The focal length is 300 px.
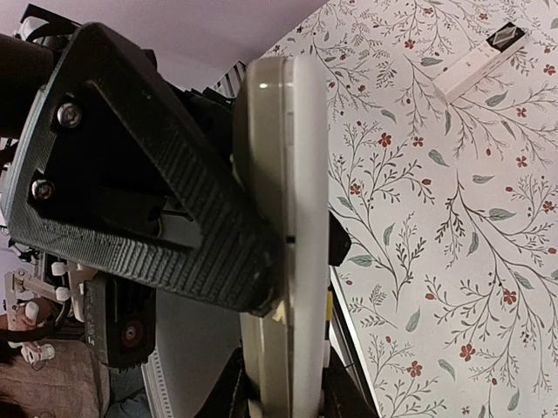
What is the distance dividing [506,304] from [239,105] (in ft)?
1.054

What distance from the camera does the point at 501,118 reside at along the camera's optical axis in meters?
0.271

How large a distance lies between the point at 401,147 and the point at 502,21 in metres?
0.251

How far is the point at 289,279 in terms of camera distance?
61 millimetres

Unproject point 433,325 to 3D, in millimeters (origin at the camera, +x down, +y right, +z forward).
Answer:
(130, 169, 279)

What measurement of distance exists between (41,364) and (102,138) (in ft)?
3.143

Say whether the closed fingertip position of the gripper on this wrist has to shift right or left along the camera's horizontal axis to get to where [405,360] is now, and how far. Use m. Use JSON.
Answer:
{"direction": "right", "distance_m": 0.142}

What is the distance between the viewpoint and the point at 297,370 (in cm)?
6.4

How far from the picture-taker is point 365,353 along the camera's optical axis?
12.62 inches

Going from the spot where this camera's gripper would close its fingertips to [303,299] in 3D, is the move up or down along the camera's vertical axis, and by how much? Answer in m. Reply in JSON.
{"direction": "up", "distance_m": 0.033}

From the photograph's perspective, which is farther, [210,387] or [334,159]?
[210,387]

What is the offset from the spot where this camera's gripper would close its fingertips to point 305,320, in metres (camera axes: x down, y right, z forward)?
(-0.028, 0.004, -0.032)

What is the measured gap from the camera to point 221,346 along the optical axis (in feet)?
1.540

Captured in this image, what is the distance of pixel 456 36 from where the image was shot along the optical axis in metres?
0.321

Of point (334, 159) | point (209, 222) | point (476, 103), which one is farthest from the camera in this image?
point (334, 159)

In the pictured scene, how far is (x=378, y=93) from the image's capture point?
0.387 metres

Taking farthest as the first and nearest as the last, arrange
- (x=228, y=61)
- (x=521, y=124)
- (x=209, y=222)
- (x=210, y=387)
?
(x=228, y=61) → (x=210, y=387) → (x=521, y=124) → (x=209, y=222)

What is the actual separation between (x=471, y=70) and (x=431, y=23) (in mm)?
132

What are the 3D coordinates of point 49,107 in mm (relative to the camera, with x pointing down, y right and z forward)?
(-28, -64, 62)

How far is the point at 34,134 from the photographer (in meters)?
0.063

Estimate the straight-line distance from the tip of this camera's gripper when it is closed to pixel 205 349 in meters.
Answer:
0.474

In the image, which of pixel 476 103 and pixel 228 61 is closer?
pixel 476 103

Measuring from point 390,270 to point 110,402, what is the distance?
37.20 inches

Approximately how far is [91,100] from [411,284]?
33.5 centimetres

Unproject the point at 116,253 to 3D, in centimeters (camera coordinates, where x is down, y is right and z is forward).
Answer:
(1.1, -3.9, 6.2)

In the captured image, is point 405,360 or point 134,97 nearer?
point 134,97

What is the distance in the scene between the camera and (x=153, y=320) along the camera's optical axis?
146mm
